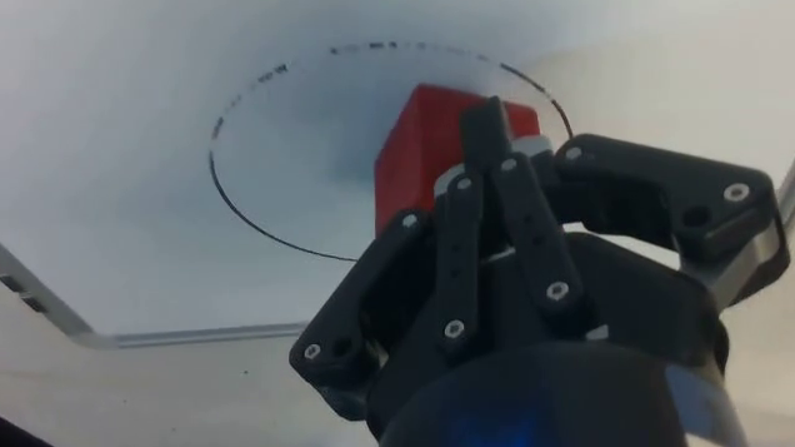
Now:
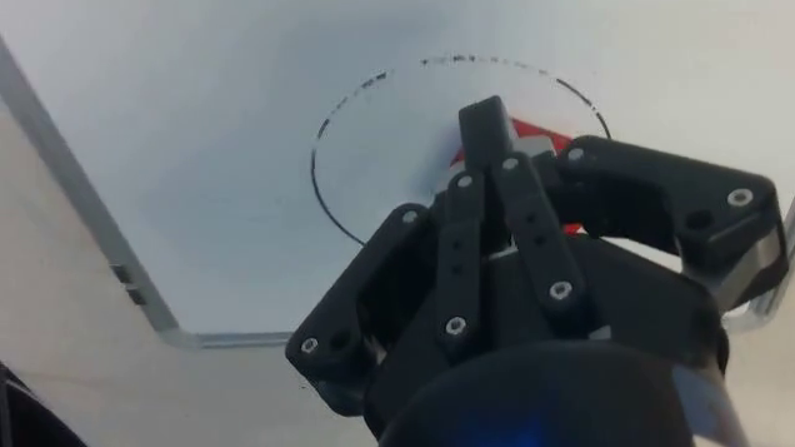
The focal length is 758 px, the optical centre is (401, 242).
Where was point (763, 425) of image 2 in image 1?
[737, 386]
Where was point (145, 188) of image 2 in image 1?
[16, 198]
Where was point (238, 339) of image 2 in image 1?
[161, 338]
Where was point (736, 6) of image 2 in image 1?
out of view
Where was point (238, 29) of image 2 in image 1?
[87, 20]
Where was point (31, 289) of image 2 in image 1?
out of view
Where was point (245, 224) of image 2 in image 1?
[145, 230]
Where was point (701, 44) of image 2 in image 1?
[679, 19]
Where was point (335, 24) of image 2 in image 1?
[212, 10]
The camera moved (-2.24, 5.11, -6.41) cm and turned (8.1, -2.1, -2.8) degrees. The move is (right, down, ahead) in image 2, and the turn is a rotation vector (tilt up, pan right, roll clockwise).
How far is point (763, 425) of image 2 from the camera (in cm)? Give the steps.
Same point in image 1: (737, 386)
Lens distortion: small
Without the rotation = (737, 386) rotated by (-8.1, 2.1, 2.8) degrees = (775, 523)
Disparity in y = 523 - 425 = 98 px
Pixels from centre = 523 - 242 = 281 px
Depth = (focal length · move down - pixels from centre · move ahead) / disparity = (758 · 5.11 - 281 · (-6.41)) / 98 = (3873.38 - (-1801.21)) / 98 = 5674.59 / 98 = 57.9 cm
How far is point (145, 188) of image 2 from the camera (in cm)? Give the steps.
Same point in image 1: (16, 198)
Lens distortion: small
Without the rotation = (16, 198) rotated by (-8.1, 2.1, 2.8) degrees = (50, 287)
Disparity in y = 287 - 188 = 99 px
Pixels from centre = 287 - 242 = 45 px
Depth = (focal length · move down - pixels from centre · move ahead) / disparity = (758 · 5.11 - 45 · (-6.41)) / 99 = (3873.38 - (-288.45)) / 99 = 4161.83 / 99 = 42.0 cm
